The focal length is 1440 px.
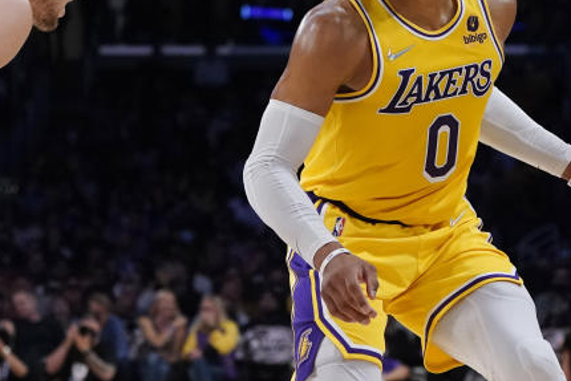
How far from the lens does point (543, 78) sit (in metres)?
22.4

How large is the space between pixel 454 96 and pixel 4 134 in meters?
18.9

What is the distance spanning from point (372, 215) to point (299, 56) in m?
0.52

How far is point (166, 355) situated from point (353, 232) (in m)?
9.86

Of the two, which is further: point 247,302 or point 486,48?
point 247,302

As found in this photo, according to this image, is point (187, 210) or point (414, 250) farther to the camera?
point (187, 210)

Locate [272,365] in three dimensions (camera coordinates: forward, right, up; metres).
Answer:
(13.82, -0.12, -1.68)

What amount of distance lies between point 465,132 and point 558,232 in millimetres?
14941

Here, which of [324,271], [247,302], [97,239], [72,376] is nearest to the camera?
[324,271]

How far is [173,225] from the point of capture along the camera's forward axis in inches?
764

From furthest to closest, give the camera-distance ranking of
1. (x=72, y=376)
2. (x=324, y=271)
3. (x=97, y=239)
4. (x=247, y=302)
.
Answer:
1. (x=97, y=239)
2. (x=247, y=302)
3. (x=72, y=376)
4. (x=324, y=271)

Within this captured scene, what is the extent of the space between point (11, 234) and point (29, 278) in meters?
2.17

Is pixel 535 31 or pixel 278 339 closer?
pixel 278 339

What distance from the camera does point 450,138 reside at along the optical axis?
13.1 feet

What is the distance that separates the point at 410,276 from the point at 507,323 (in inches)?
11.7

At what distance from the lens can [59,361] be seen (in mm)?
13405

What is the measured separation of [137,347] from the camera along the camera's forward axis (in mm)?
13854

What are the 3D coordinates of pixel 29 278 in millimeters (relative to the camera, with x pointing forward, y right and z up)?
(17083, -3028, -1038)

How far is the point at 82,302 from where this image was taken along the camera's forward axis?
591 inches

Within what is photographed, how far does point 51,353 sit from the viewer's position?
13499 mm

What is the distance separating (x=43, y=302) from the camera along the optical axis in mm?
14482

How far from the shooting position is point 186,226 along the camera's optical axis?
1944cm

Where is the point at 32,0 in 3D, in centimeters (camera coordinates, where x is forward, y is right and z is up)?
(328, -57, 43)
